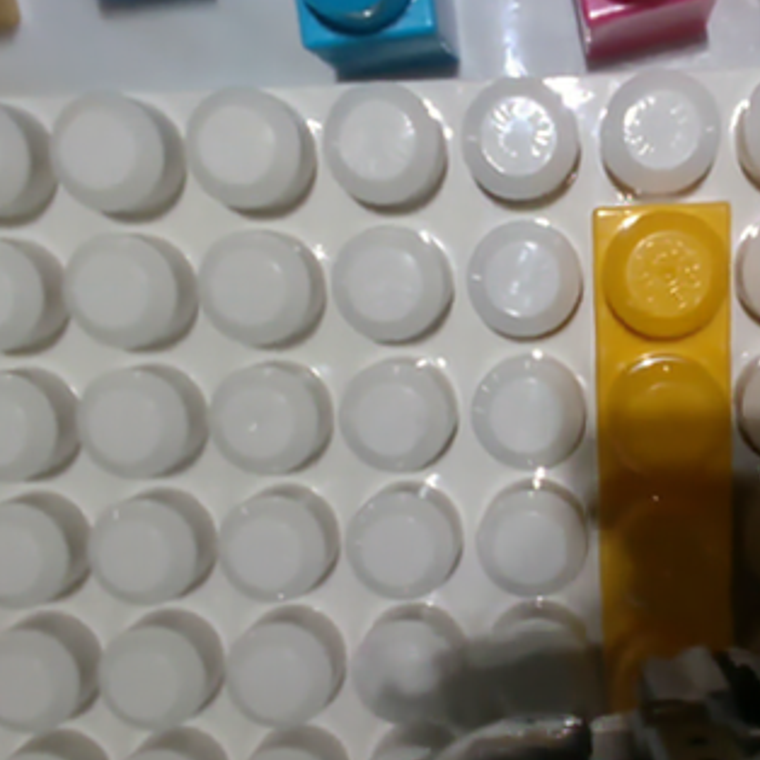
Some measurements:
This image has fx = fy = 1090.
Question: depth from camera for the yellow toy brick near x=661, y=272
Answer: about 234 millimeters

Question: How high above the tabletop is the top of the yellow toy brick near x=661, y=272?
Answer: about 32 millimeters

